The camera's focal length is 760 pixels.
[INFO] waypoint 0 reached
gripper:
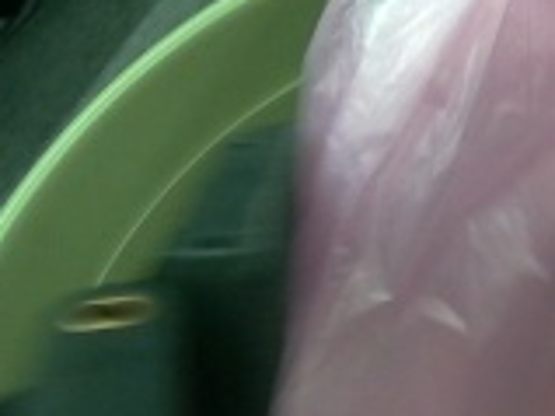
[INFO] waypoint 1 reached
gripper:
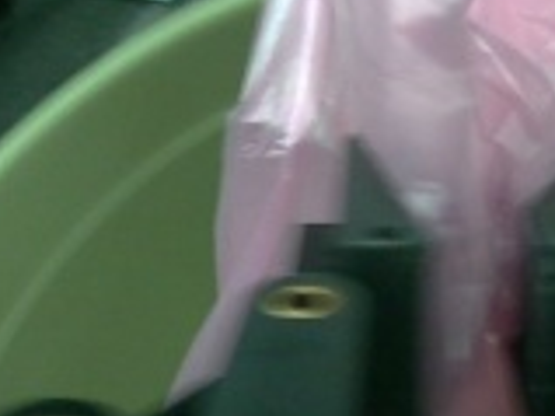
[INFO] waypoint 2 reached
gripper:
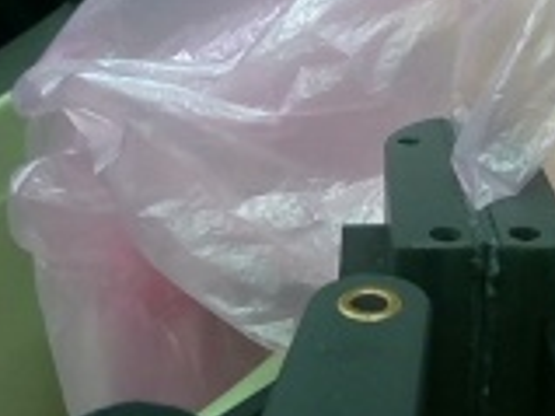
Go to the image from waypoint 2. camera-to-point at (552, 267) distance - 8.0 centimetres
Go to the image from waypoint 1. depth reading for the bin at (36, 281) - 21.3 centimetres
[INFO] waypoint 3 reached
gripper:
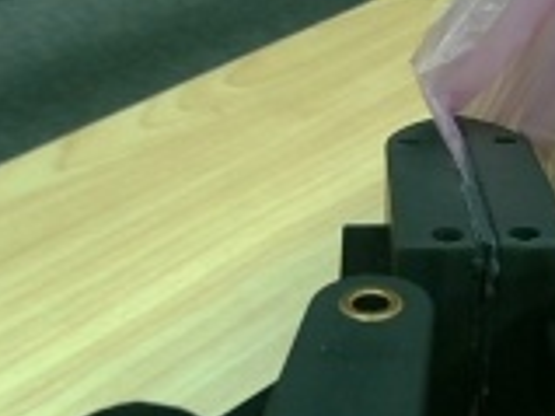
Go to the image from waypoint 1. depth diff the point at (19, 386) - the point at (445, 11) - 10.9 centimetres
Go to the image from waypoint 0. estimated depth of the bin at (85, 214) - 20.6 centimetres
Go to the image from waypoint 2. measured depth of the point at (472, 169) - 9.1 centimetres
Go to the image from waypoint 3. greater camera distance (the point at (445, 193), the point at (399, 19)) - the point at (399, 19)
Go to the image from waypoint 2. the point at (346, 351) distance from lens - 6.8 centimetres
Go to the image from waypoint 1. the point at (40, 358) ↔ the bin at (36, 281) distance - 2.1 centimetres
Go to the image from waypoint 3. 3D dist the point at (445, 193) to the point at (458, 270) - 1.3 centimetres
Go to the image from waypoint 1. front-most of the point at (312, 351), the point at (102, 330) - the point at (312, 351)
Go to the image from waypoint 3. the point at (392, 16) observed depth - 41.1 centimetres
